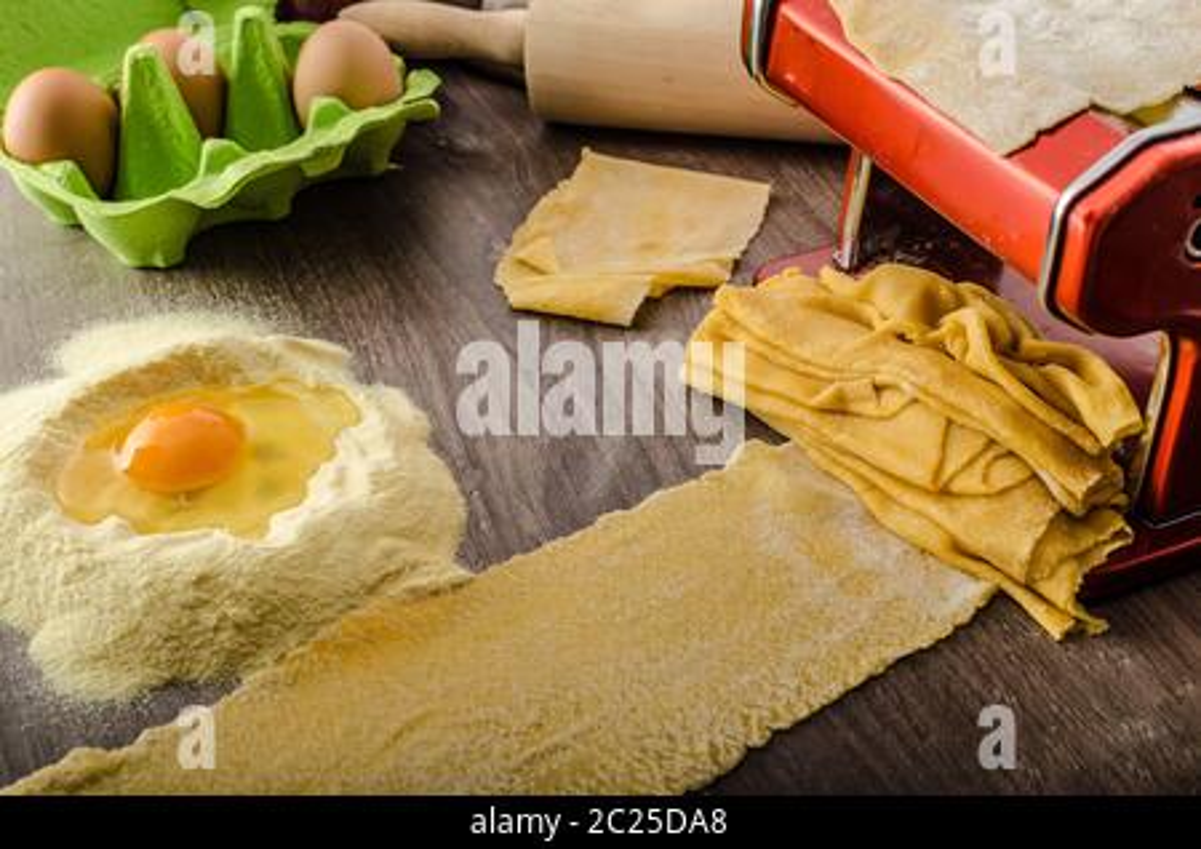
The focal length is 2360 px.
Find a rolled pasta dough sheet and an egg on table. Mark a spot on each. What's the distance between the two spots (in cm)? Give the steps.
Rolled pasta dough sheet: pixel (583, 652), depth ≈ 85.7 cm
Egg on table: pixel (206, 457), depth ≈ 91.4 cm
Gap in the image plane ≈ 16.2 cm
Depth gap = 91.4 - 85.7 = 5.7 cm
Straight-line distance = √(gap in the image plane² + depth gap²) = √(16.2² + 5.7²) = 17.2 cm
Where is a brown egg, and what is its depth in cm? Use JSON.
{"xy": [345, 68], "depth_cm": 108.4}
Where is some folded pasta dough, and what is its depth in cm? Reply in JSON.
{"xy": [938, 420], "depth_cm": 89.7}
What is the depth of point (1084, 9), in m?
0.895
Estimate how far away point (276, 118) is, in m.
1.088
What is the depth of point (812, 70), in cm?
92.8
